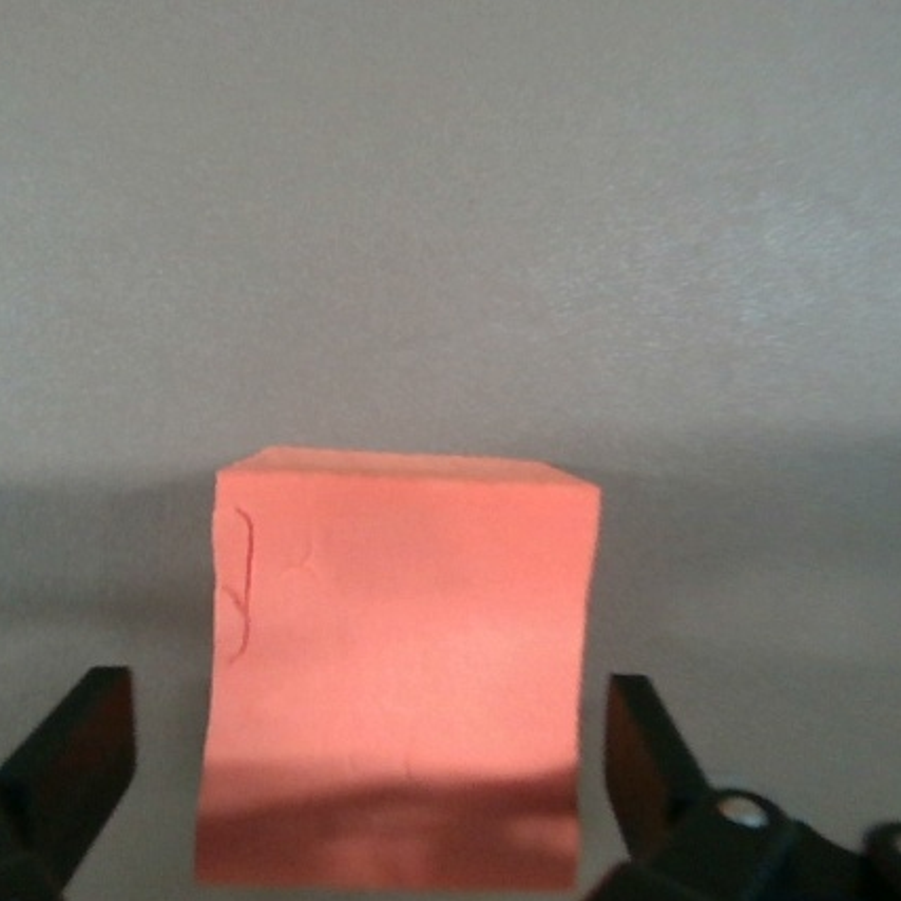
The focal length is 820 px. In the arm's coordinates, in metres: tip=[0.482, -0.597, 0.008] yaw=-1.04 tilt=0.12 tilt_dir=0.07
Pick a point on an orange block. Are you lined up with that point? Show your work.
Orange block: pixel (399, 667)
Going straight down, the gripper lands at: (371, 721)
Error right in the picture ≈ 0.005 m
Error up in the picture ≈ 0.024 m
Picture right, in the arm's axes = (cos(yaw), sin(yaw)) = (cos(-1.04), sin(-1.04)) = (0.506, -0.862)
Picture up, in the arm's axes = (-sin(yaw), cos(yaw)) = (0.862, 0.506)
Move = error right × picture right + error up × picture up = 0.005 × (0.506, -0.862) + 0.024 × (0.862, 0.506) = (0.023, 0.008) m
New position = tip + move = (0.482, -0.597) + (0.023, 0.008) = (0.505, -0.589) m
Distance to move = √(0.023² + 0.008²) = 0.024 m
Lined up (within 0.02 m)? 0.024 ≥ 0.02, so no
